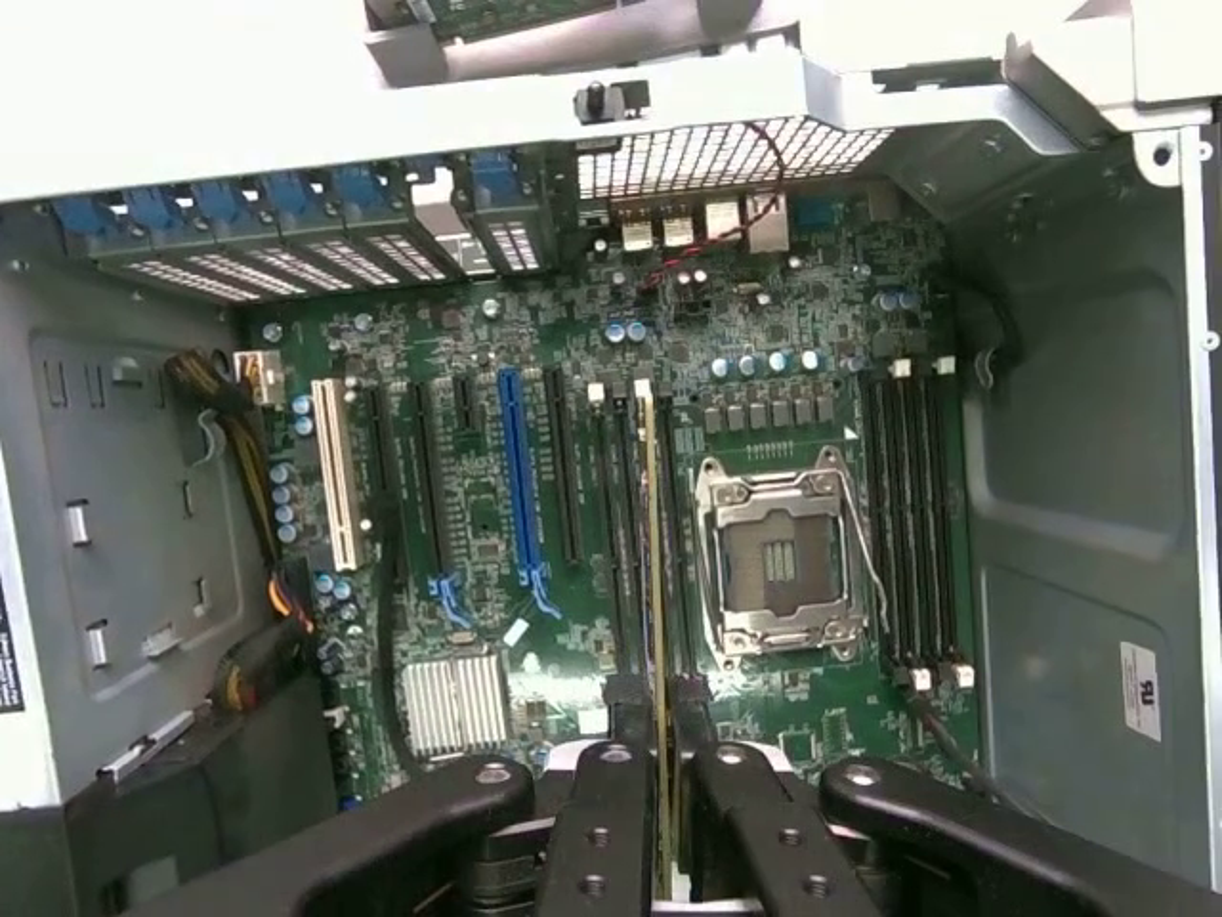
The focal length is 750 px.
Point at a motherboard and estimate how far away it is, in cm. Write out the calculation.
Location: (558, 482)
Edges: (280, 535), (963, 483)
Span in the image = √((963 - 280)² + (535 - 483)²) = 685 px
Actual span ≈ 31.8 cm
Distance from the camera = focal length · actual span / span in the image = 750 · 31.8 / 685 = 34.8 cm
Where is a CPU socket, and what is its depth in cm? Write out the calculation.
Location: (778, 562)
Edges: (771, 472), (787, 650)
Span in the image = √((787 - 771)² + (650 - 472)²) = 179 px
Actual span ≈ 8.4 cm
Distance from the camera = focal length · actual span / span in the image = 750 · 8.4 / 179 = 35.2 cm
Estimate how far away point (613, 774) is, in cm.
10.2
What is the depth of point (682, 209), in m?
0.319
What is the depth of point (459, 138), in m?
0.192
